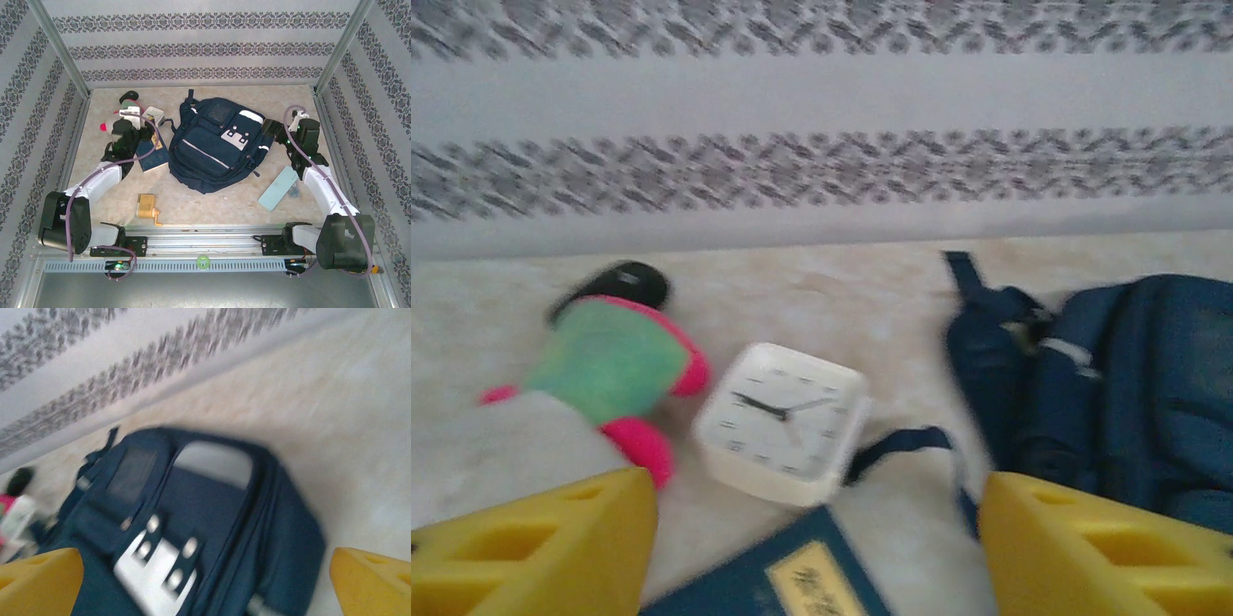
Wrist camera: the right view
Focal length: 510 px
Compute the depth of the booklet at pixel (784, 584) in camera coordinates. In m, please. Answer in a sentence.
The booklet at pixel (784, 584) lies at roughly 0.256 metres from the camera.
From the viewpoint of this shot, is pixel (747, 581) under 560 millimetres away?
Yes
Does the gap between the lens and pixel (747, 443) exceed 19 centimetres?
Yes
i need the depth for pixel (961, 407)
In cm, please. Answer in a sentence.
Measured from the camera, pixel (961, 407) is 35.0 centimetres away.
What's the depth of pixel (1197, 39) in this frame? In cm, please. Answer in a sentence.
Seen from the camera, pixel (1197, 39) lies at a depth of 40.8 centimetres.
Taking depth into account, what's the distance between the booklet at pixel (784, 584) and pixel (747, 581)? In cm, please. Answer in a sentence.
Taking depth into account, the booklet at pixel (784, 584) and pixel (747, 581) are 1.9 centimetres apart.
